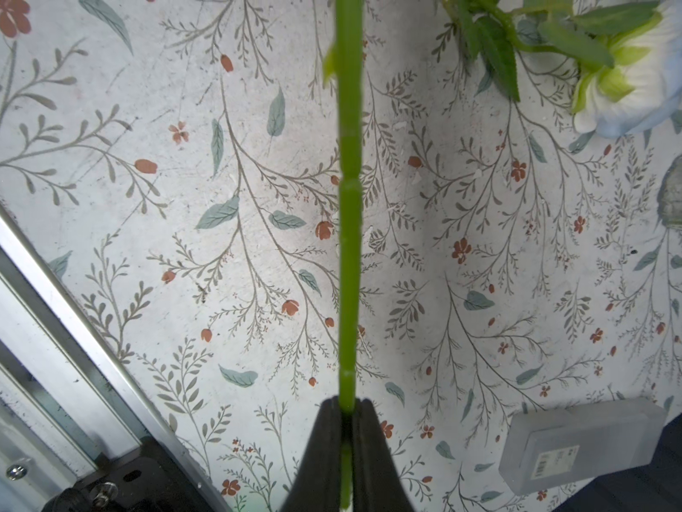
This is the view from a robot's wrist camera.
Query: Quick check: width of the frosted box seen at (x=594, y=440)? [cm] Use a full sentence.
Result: The width of the frosted box seen at (x=594, y=440) is 7.5 centimeters.
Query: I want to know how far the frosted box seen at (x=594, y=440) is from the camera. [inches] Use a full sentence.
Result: In camera coordinates, the frosted box seen at (x=594, y=440) has a depth of 11.9 inches.
